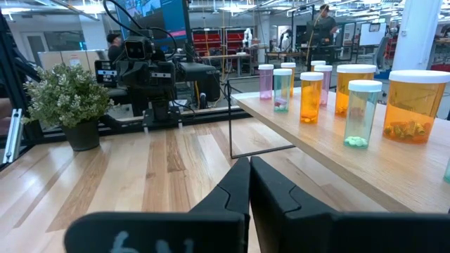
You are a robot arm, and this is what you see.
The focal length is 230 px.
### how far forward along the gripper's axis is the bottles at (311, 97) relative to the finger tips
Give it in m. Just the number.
0.181

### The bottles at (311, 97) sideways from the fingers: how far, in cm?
right by 9.2

